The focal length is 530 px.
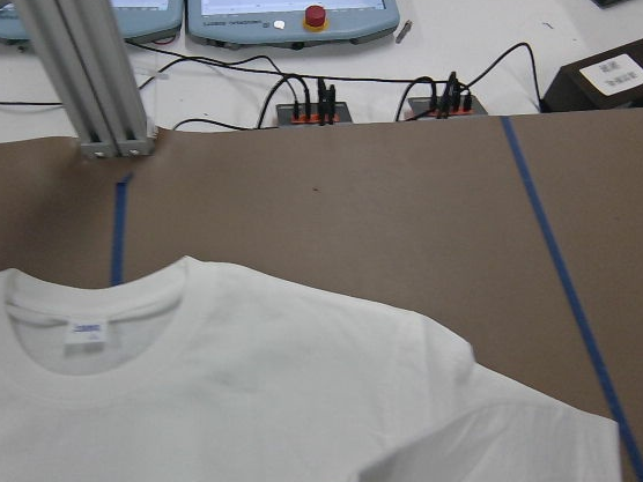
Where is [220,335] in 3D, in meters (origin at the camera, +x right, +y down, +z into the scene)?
(-0.084, 0.078, 0.441)

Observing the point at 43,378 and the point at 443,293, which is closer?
the point at 43,378

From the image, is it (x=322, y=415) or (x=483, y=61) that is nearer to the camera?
(x=322, y=415)

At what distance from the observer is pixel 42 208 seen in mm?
487

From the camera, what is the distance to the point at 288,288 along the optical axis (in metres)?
0.467

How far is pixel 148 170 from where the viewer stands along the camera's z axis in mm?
516

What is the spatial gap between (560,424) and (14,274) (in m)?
0.464

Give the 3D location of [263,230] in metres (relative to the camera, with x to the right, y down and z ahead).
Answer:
(-0.054, -0.010, 0.494)

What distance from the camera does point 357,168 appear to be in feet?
1.763

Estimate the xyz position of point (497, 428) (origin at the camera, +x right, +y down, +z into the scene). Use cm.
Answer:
(13.3, 14.1, 41.1)

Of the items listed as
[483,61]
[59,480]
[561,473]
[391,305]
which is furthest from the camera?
[483,61]

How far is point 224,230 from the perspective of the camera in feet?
1.612

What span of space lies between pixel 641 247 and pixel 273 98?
0.461 meters

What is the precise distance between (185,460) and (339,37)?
578mm

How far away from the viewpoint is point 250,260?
47.8 cm

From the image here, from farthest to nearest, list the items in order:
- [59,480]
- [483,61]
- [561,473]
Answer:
[483,61] > [561,473] > [59,480]

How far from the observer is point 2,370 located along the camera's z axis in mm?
415

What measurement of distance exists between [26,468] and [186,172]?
0.922ft

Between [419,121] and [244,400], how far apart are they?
33.8cm

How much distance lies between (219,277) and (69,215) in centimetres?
15.4

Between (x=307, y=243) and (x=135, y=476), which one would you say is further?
(x=307, y=243)

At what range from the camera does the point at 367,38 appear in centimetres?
76.2

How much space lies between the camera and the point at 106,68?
42.5 centimetres
